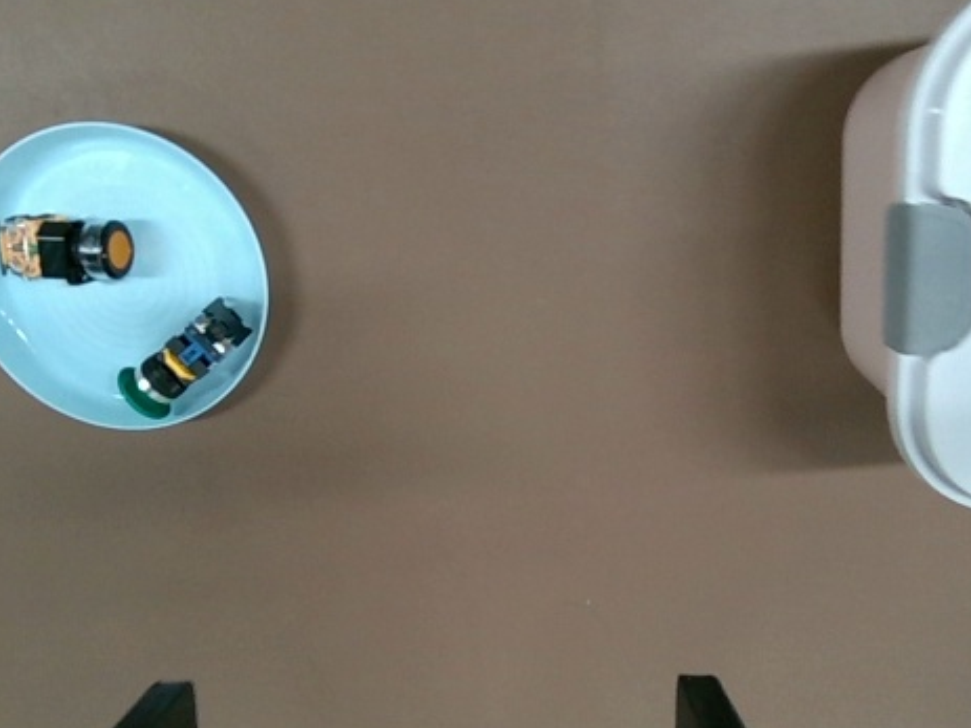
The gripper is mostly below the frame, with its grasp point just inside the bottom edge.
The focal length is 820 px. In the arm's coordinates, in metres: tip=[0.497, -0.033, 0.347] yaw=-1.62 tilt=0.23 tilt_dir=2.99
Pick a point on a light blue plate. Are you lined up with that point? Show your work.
Light blue plate: pixel (59, 336)
Spot straight below the gripper: (487, 306)
Error right in the image ≈ -0.270 m
Error up in the image ≈ -0.013 m
Image right, in the arm's axes = (cos(yaw), sin(yaw)) = (cos(-1.62), sin(-1.62)) = (-0.049, -0.999)
Image up, in the arm's axes = (-sin(yaw), cos(yaw)) = (0.999, -0.049)
Move = error right · image right + error up · image up = -0.270 · (-0.049, -0.999) + (-0.013) · (0.999, -0.049) = (0.000, 0.270) m
Goal = tip + move = (0.497, -0.033) + (0.000, 0.270) = (0.497, 0.237) m
Length of the move = √(0.000² + 0.270²) = 0.270 m
Lined up (within 0.02 m)? 0.270 ≥ 0.02, so no
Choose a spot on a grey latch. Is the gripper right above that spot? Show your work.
Grey latch: pixel (932, 292)
Spot straight below the gripper: (487, 306)
Error right in the image ≈ 0.192 m
Error up in the image ≈ 0.037 m
Image right, in the arm's axes = (cos(yaw), sin(yaw)) = (cos(-1.62), sin(-1.62)) = (-0.049, -0.999)
Image up, in the arm's axes = (-sin(yaw), cos(yaw)) = (0.999, -0.049)
Move = error right · image right + error up · image up = 0.192 · (-0.049, -0.999) + 0.037 · (0.999, -0.049) = (0.028, -0.194) m
Goal = tip + move = (0.497, -0.033) + (0.028, -0.194) = (0.525, -0.227) m
Length of the move = √(0.028² + (-0.194)²) = 0.196 m
Lined up (within 0.02 m)? 0.196 ≥ 0.02, so no
